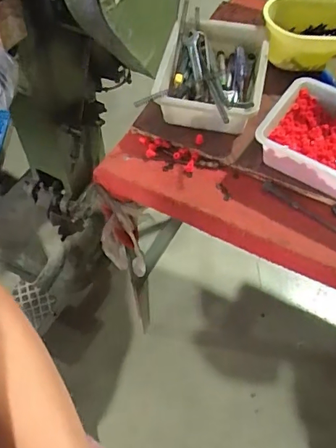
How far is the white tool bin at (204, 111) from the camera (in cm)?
82.4
